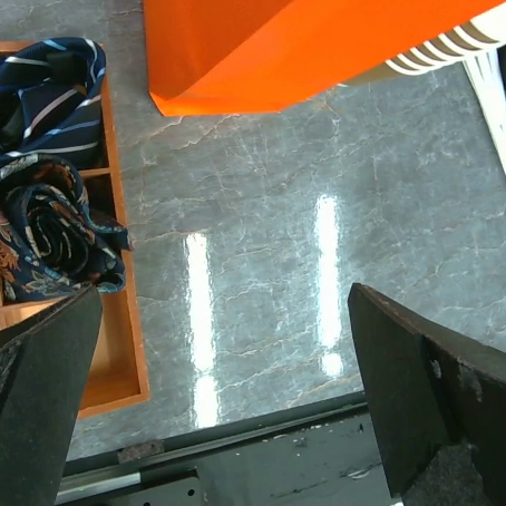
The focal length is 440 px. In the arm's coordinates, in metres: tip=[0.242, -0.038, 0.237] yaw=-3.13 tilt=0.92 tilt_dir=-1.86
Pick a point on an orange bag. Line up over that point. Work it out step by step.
Orange bag: at (240, 40)
Spot straight below the gripper: (136, 261)
Offset right in the image ≈ 0.031 m
Offset up in the image ≈ 0.116 m
Image right, in the arm's axes = (cos(yaw), sin(yaw)) = (cos(-3.13), sin(-3.13)) = (-1.000, -0.012)
Image up, in the arm's axes = (-sin(yaw), cos(yaw)) = (0.012, -1.000)
Move = offset right · image right + offset up · image up = 0.031 · (-1.000, -0.012) + 0.116 · (0.012, -1.000) = (-0.030, -0.116) m
Target = tip + move = (0.242, -0.038) + (-0.030, -0.116) = (0.212, -0.154) m
Distance to move = √((-0.030)² + (-0.116)²) = 0.120 m
Lined up to begin with (within 0.02 m)? 0.120 ≥ 0.02, so no
